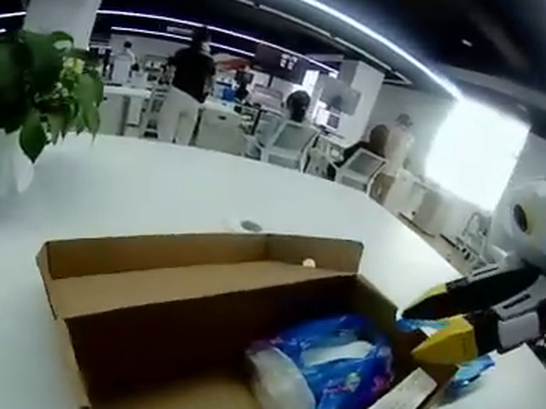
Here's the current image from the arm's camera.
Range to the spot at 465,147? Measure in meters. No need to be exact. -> 4.33 m
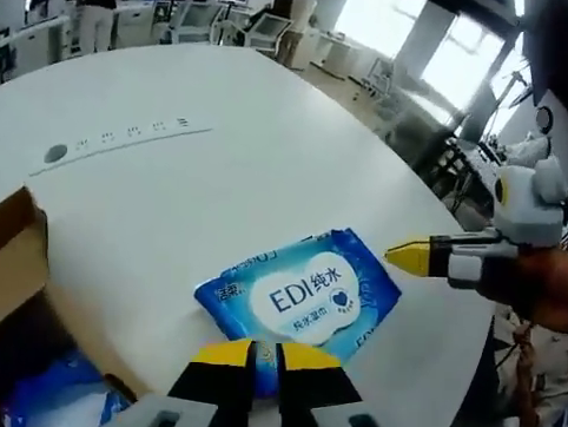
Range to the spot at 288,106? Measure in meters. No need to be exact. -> 0.53 m
